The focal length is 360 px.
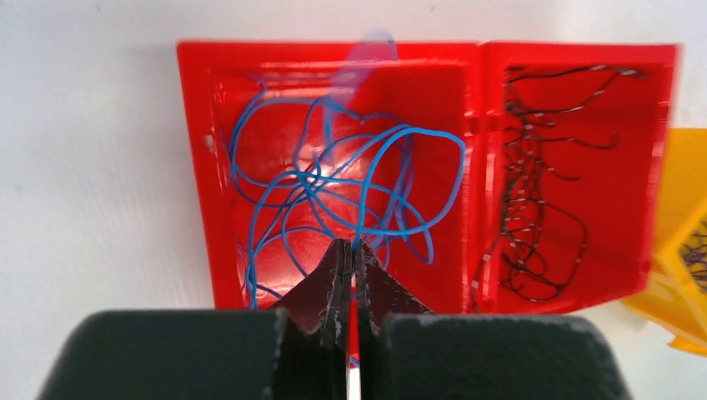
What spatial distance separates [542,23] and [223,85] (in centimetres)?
22.5

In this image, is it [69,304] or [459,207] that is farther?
[69,304]

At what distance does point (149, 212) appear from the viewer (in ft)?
0.665

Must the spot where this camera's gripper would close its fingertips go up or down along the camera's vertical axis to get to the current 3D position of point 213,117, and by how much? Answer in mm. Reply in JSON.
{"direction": "up", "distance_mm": 51}

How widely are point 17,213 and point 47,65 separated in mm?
78

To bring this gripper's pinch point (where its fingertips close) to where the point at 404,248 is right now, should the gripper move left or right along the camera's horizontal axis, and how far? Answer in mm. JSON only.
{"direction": "right", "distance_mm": 33}

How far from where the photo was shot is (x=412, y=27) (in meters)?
0.226

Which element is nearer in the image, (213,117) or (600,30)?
(213,117)

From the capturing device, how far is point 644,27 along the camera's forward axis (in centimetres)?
28.3

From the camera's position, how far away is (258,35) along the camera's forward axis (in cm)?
20.1

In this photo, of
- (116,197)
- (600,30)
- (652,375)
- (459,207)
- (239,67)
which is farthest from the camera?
(652,375)

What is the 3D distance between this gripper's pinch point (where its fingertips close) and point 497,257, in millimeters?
79

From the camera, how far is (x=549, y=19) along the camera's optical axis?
255 millimetres

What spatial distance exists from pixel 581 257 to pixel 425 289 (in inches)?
4.35

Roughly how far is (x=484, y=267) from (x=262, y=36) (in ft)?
0.571

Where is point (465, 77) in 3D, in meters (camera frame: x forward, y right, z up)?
(0.156, 0.049, 0.056)

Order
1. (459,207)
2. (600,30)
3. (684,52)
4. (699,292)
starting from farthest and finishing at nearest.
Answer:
1. (684,52)
2. (600,30)
3. (699,292)
4. (459,207)

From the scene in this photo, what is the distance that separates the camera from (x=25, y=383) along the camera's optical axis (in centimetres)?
20.2

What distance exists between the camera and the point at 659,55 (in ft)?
0.604

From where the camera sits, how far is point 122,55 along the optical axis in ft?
0.606

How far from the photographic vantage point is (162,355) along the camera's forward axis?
0.101 feet

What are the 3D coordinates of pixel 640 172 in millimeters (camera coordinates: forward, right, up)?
(200, 164, 19)

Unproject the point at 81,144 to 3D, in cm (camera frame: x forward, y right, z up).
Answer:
(18.7, -14.3, 3.2)

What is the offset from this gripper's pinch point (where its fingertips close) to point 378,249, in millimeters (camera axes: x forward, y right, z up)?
(84, 17, -10)

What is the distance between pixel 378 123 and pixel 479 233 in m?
0.096

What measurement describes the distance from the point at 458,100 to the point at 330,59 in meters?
0.061

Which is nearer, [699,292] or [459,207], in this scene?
[459,207]
